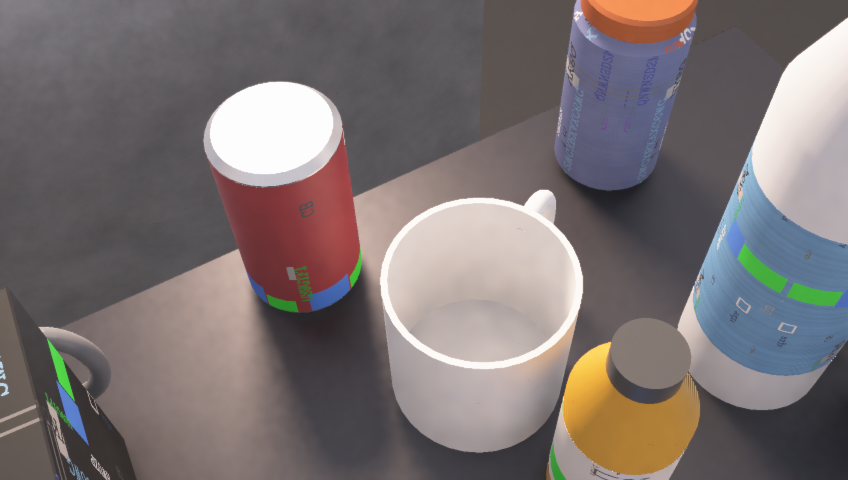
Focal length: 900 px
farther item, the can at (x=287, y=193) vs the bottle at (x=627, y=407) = The can
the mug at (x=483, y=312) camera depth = 50.0 centimeters
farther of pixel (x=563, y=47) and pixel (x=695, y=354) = Pixel (x=563, y=47)
